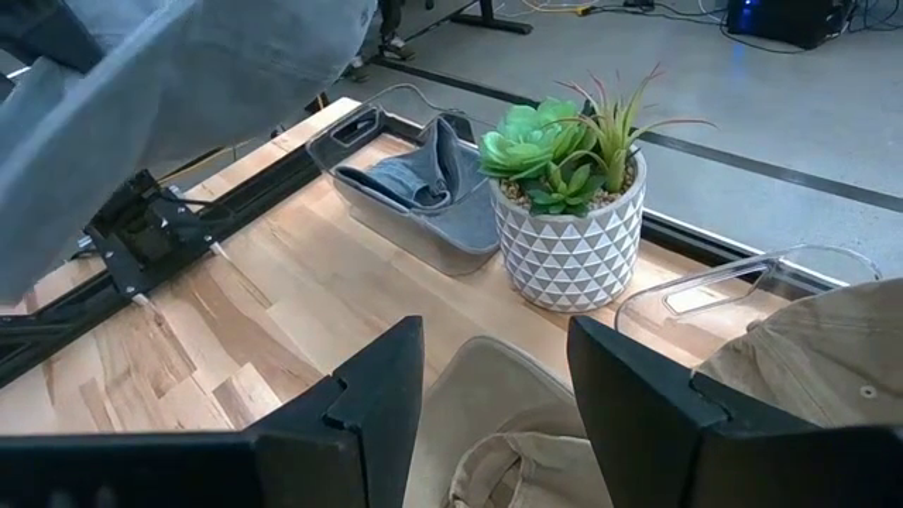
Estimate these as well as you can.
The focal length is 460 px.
If the potted succulent were reflected across the gripper in the camera view, which side of the gripper would it end up on, right or left? -> left
If the gripper needs to retreat from the potted succulent, does it go left or right from the camera's viewpoint? -> left
Would rotating the camera to the left push the cloth @ (813, 361) further from the centre of view? -> yes
Someone sees this photo directly on a screen. Which half, left or right, should they look at to find the part of the cloth @ (813, 361)? -> right
